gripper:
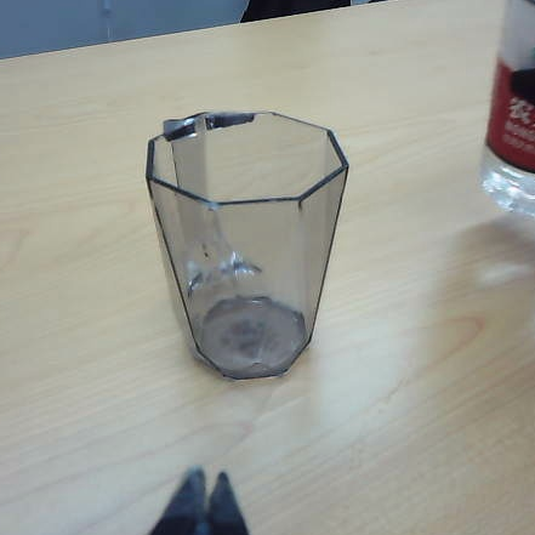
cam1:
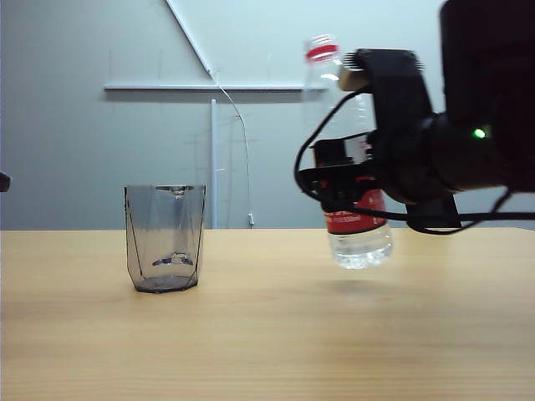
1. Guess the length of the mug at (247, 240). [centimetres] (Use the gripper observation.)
12.2 cm
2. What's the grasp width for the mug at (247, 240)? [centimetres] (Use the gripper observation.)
6.8 cm
